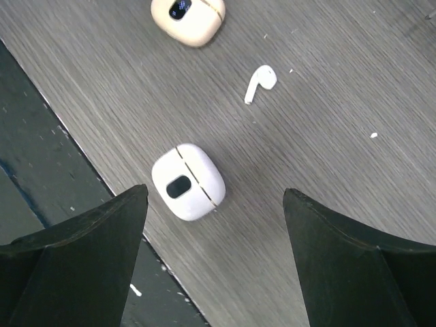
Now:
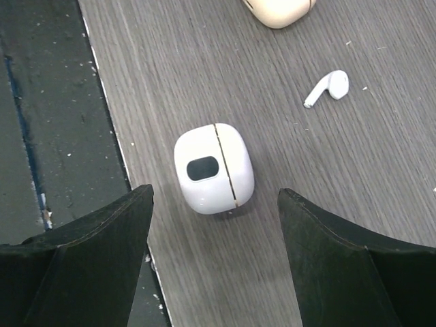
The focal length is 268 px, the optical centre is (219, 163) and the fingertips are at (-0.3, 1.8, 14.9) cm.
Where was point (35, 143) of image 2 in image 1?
[42, 208]
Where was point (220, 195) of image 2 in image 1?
[199, 203]
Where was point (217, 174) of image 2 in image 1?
[191, 187]
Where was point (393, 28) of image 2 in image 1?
[299, 10]
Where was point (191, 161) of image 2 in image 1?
[168, 184]
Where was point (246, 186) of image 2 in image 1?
[217, 188]
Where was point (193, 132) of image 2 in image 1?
[162, 159]
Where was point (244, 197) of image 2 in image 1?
[219, 197]
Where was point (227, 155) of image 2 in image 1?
[194, 170]
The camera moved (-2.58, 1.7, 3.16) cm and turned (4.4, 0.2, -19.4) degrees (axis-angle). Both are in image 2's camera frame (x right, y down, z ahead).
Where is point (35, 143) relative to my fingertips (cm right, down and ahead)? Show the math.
Same point in image 1: (42, 208)
Lens distortion: small
With the camera's turn undone = (42, 208) rotated by (-4.4, -0.2, 19.4) degrees = (31, 167)
Disparity in y = 167 - 143 = 24 px
Pixels from centre = 167 - 163 = 4 px
Depth = (focal length · move down - pixels from centre · move ahead) / disparity = (268 · 1.7 - 4 · 3.16) / 24 = (455.6 - 12.64) / 24 = 442.96 / 24 = 18.5 cm
Right of the camera = (x - centre x) · depth / focal length = (35 - 219) · 18.5 / 268 = -12.7 cm
Down from the camera = (y - centre y) · depth / focal length = (143 - 163) · 18.5 / 268 = -1.4 cm
Offset = (right, down, depth) - fingertips = (-12.7, -1.4, 18.5) - (-0.3, 1.8, 14.9) = (-12.4, -3.2, 3.6) cm
Between the fingers? no
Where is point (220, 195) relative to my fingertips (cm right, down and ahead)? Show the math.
Same point in image 1: (199, 203)
Lens distortion: small
With the camera's turn undone = (199, 203) rotated by (-4.4, -0.2, 19.4) degrees = (182, 215)
Disparity in x = 182 - 220 = -38 px
Pixels from centre = 182 - 219 = -37 px
Depth = (focal length · move right - pixels from centre · move ahead) / disparity = (268 · (-2.58) - (-37) · 3.16) / (-38) = (-691.44 - (-116.92)) / (-38) = -574.52 / (-38) = 15.1 cm
Right of the camera = (x - centre x) · depth / focal length = (220 - 219) · 15.1 / 268 = 0.1 cm
Down from the camera = (y - centre y) · depth / focal length = (195 - 163) · 15.1 / 268 = 1.8 cm
Offset = (right, down, depth) - fingertips = (0.1, 1.8, 15.1) - (-0.3, 1.8, 14.9) = (0.4, 0.0, 0.2) cm
Between the fingers? yes
